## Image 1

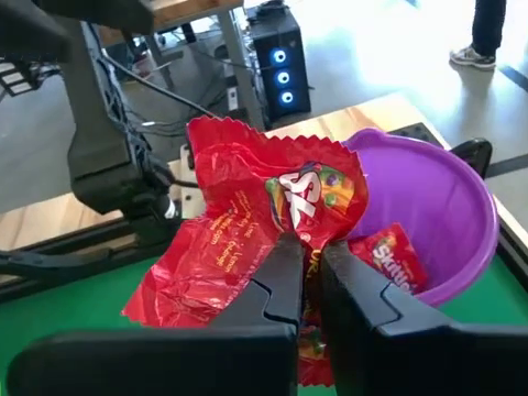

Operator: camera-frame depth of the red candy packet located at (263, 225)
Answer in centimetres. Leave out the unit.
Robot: 11.7
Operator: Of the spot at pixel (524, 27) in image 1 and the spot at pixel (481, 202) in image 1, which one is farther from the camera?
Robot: spot at pixel (524, 27) in image 1
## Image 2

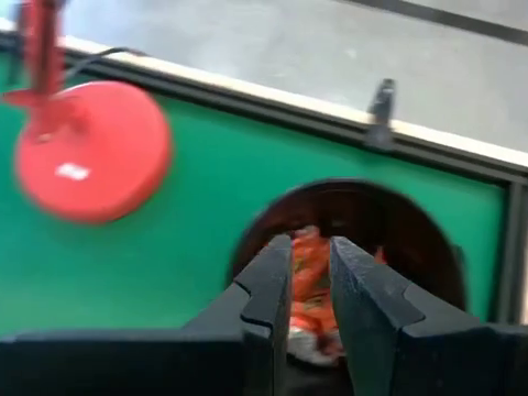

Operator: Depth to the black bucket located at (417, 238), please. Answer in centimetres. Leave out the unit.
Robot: 24.2
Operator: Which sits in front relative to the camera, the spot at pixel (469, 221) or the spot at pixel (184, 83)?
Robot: spot at pixel (469, 221)
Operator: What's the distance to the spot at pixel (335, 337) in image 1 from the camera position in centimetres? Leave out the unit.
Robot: 8.2
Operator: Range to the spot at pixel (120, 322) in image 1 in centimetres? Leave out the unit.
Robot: 41.4
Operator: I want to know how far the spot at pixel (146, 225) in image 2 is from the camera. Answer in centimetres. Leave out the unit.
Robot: 35.1
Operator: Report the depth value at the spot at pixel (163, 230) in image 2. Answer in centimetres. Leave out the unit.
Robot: 34.8
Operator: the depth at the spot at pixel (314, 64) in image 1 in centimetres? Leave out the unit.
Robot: 239.4
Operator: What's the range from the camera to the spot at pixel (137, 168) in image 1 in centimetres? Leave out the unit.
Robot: 37.6
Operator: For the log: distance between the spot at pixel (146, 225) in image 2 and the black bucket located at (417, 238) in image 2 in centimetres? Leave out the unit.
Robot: 24.4
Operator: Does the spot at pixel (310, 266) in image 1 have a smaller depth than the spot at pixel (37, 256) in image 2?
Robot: yes
